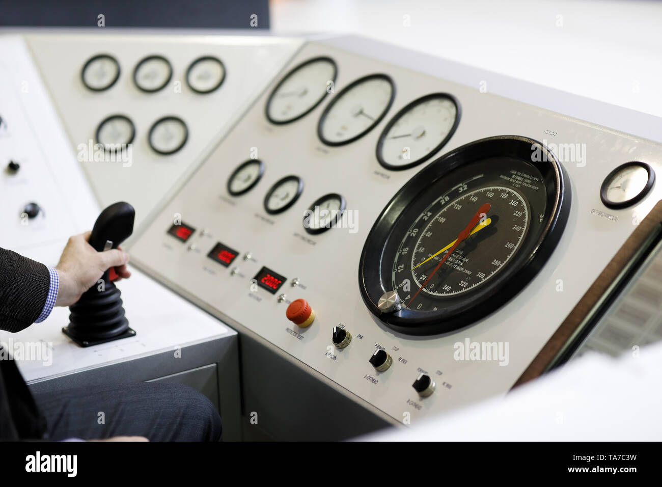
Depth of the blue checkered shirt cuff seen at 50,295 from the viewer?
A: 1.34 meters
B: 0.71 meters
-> A
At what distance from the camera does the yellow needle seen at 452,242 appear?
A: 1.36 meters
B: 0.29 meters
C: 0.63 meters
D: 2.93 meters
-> A
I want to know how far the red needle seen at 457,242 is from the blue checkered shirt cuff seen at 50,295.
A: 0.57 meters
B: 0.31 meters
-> A
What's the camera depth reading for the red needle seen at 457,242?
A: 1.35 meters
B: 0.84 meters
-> A
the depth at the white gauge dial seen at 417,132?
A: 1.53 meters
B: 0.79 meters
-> A
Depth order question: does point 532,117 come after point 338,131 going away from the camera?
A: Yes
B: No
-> B
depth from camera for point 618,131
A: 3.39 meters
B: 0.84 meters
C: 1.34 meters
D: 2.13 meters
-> C
